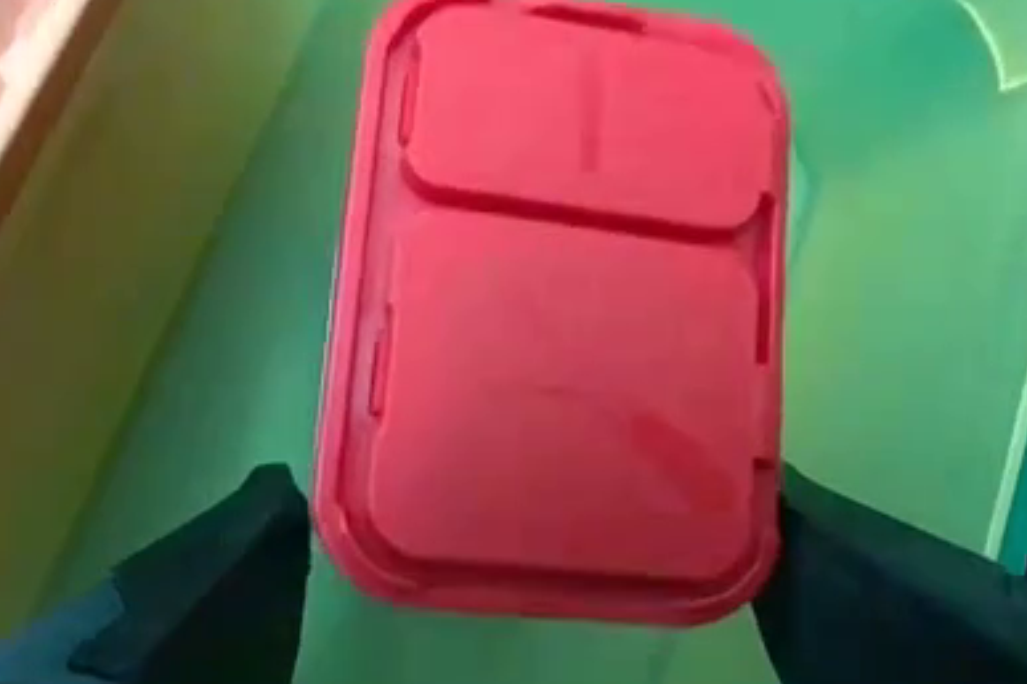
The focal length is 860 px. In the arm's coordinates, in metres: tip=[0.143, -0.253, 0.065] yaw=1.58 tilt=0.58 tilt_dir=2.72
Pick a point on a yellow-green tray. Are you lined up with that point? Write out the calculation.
Yellow-green tray: pixel (940, 171)
Going straight down, the gripper lands at: (522, 511)
Gap right in the image ≈ 0.085 m
Gap up in the image ≈ 0.059 m
Image right, in the arm's axes = (cos(yaw), sin(yaw)) = (cos(1.58), sin(1.58)) = (-0.009, 1.000)
Image up, in the arm's axes = (-sin(yaw), cos(yaw)) = (-1.000, -0.009)
Move = gap right × image right + gap up × image up = 0.085 × (-0.009, 1.000) + 0.059 × (-1.000, -0.009) = (-0.060, 0.084) m
Goal = tip + move = (0.143, -0.253) + (-0.060, 0.084) = (0.083, -0.169) m
Distance to move = √((-0.060)² + 0.084²) = 0.103 m
Lined up (within 0.02 m)? 0.103 ≥ 0.02, so no
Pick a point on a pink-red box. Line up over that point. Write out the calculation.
Pink-red box: pixel (555, 303)
Going straight down, the gripper lands at: (522, 511)
Gap right in the image ≈ -0.005 m (as if seen from straight overhead; perspective puts the point's pixel right of the landing spot)
Gap up in the image ≈ 0.021 m
Image right, in the arm's axes = (cos(yaw), sin(yaw)) = (cos(1.58), sin(1.58)) = (-0.009, 1.000)
Image up, in the arm's axes = (-sin(yaw), cos(yaw)) = (-1.000, -0.009)
Move = gap right × image right + gap up × image up = -0.005 × (-0.009, 1.000) + 0.021 × (-1.000, -0.009) = (-0.021, -0.005) m
Goal = tip + move = (0.143, -0.253) + (-0.021, -0.005) = (0.122, -0.258) m
Distance to move = √((-0.021)² + (-0.005)²) = 0.022 m
Already lined up (within 0.02 m)? 0.022 ≥ 0.02, so no
